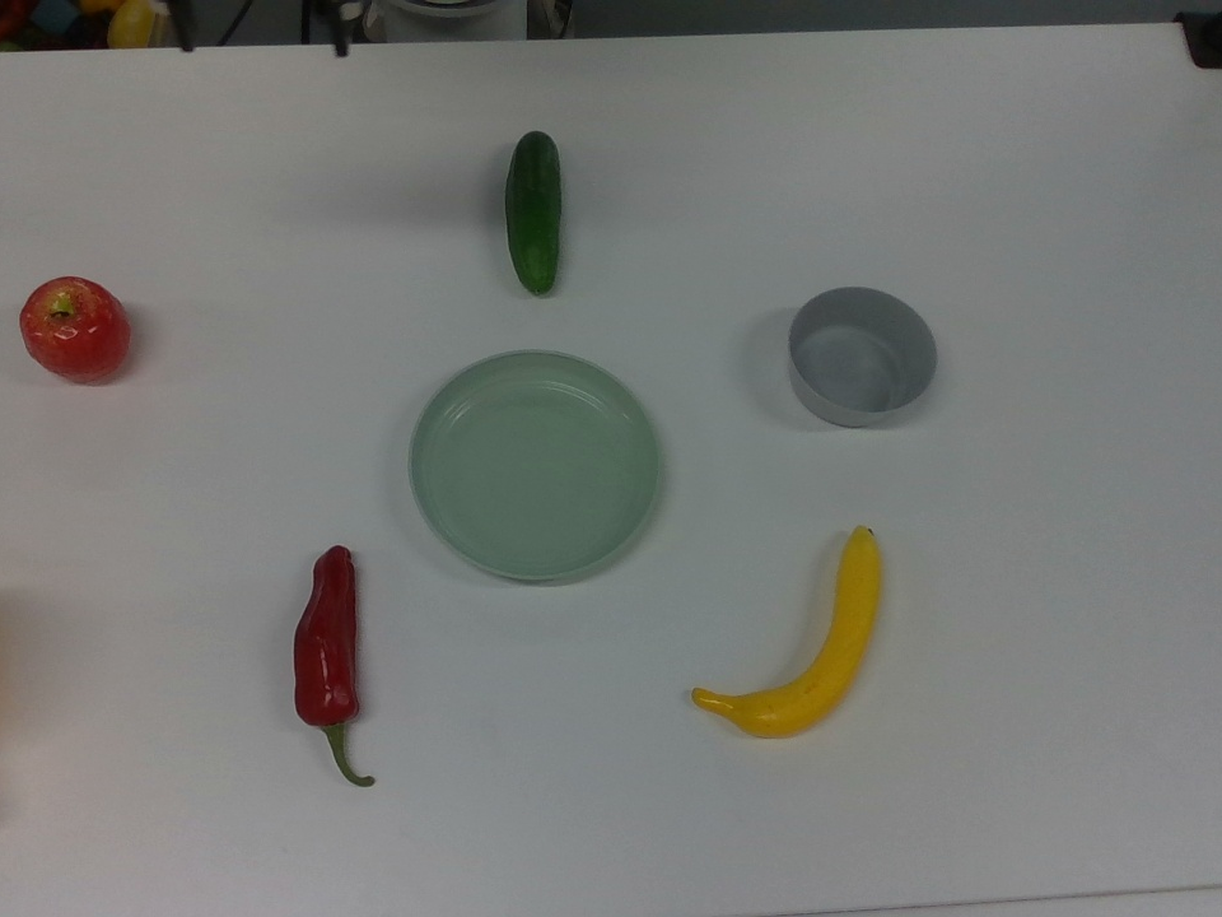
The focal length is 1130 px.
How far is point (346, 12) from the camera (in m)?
0.65
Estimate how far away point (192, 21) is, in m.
0.68
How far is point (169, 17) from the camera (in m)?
0.66
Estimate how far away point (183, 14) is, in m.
0.66
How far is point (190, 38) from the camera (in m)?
0.68
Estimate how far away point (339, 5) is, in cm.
64.4
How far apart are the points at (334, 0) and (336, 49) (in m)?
0.04
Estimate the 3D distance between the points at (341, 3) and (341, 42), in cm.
2.9
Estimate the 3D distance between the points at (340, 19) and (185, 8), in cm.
9.4
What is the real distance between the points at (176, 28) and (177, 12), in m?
0.01
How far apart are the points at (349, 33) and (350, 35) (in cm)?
0.1
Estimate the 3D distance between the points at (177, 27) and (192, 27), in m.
0.02
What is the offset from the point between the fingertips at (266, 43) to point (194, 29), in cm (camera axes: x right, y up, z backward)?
-4.3, 0.7, 0.3
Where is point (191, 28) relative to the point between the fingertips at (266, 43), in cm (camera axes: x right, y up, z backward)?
-4.3, 0.7, 0.7
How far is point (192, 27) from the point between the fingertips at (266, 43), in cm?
4.5
